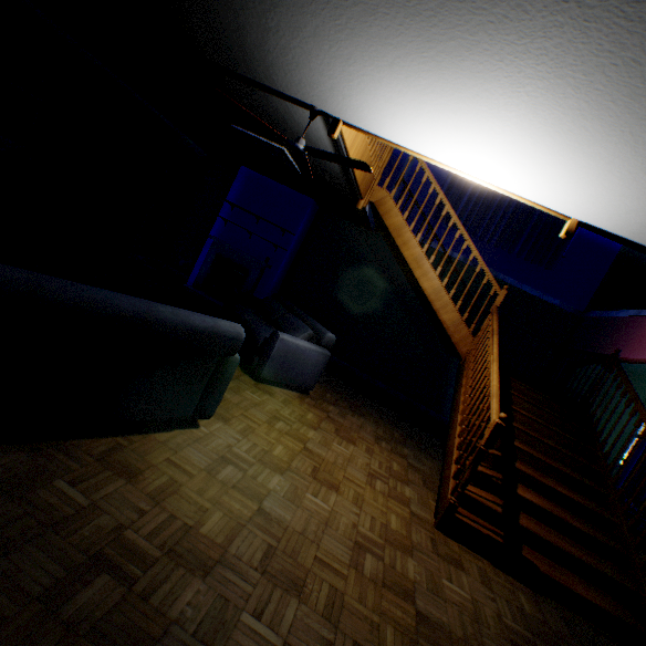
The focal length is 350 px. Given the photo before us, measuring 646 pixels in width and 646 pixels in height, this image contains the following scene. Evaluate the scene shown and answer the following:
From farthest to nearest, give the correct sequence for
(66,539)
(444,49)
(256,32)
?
(256,32)
(444,49)
(66,539)

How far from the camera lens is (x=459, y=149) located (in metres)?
3.06

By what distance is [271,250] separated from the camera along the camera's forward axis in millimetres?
8398

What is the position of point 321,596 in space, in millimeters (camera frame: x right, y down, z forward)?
(-7, 1621, 2107)

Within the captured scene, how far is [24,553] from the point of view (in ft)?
5.25

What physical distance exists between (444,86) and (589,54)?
91cm

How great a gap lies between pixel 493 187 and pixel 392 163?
221 inches

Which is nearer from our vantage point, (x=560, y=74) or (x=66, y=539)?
(x=66, y=539)

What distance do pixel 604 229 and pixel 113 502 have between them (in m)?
4.30

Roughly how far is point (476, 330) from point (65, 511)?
7842 millimetres

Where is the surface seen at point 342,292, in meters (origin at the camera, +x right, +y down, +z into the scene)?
(0.49, -0.76, 8.66)

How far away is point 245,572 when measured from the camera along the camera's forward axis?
2.02 m

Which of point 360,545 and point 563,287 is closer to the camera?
point 360,545

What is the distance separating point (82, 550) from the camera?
1.73 meters

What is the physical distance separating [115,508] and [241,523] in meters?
0.77

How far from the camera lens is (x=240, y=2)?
2.64 m

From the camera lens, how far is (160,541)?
1.96m

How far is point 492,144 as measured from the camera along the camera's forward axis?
2743 millimetres

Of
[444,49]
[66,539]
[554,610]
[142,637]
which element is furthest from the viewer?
[554,610]

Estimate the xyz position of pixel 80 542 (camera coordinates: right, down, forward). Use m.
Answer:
(-1.18, 1.07, 1.76)

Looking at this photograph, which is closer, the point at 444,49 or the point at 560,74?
the point at 560,74

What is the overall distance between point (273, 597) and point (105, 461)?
133cm

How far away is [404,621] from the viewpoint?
7.29 feet
